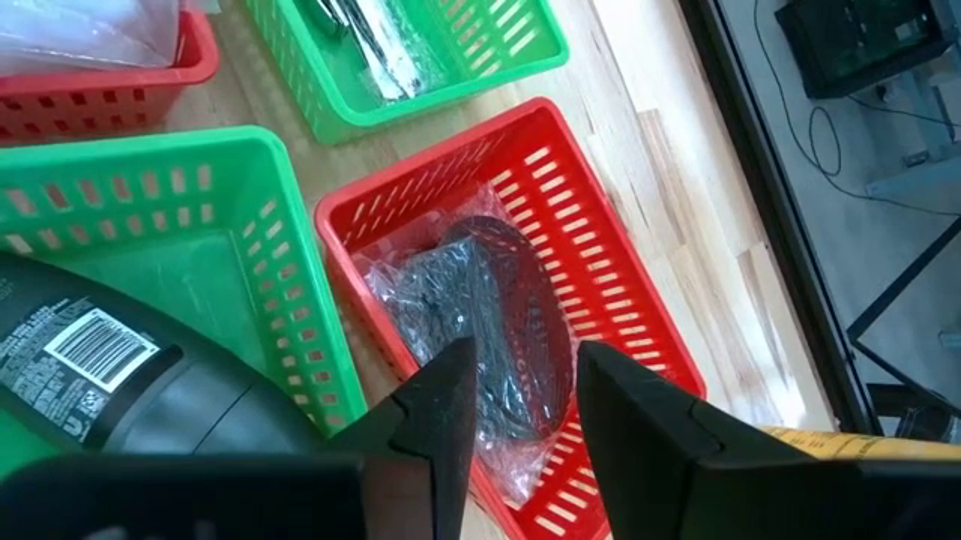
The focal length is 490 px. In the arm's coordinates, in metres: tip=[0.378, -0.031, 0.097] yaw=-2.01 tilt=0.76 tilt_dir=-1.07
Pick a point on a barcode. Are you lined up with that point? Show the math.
Barcode: pixel (98, 345)
Where the gripper would land if it went straight down: (377, 371)
Error right in the image ≈ -0.089 m
Error up in the image ≈ 0.004 m
Image right, in the arm's axes = (cos(yaw), sin(yaw)) = (cos(-2.01), sin(-2.01)) = (-0.425, -0.905)
Image up, in the arm's axes = (-sin(yaw), cos(yaw)) = (0.905, -0.425)
Move = error right × image right + error up × image up = -0.089 × (-0.425, -0.905) + 0.004 × (0.905, -0.425) = (0.041, 0.079) m
New position = tip + move = (0.378, -0.031) + (0.041, 0.079) = (0.419, 0.048) m
Distance to move = √(0.041² + 0.079²) = 0.089 m
Lined up (within 0.02 m)? 0.089 ≥ 0.02, so no
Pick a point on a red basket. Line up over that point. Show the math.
Red basket: pixel (518, 155)
Where the gripper would land if it went straight down: (377, 371)
Error right in the image ≈ 0.049 m
Error up in the image ≈ 0.095 m
Image right, in the arm's axes = (cos(yaw), sin(yaw)) = (cos(-2.01), sin(-2.01)) = (-0.425, -0.905)
Image up, in the arm's axes = (-sin(yaw), cos(yaw)) = (0.905, -0.425)
Move = error right × image right + error up × image up = 0.049 × (-0.425, -0.905) + 0.095 × (0.905, -0.425) = (0.065, -0.085) m
New position = tip + move = (0.378, -0.031) + (0.065, -0.085) = (0.443, -0.116) m
Distance to move = √(0.065² + (-0.085)²) = 0.107 m
Already lined up (within 0.02 m)? 0.107 ≥ 0.02, so no
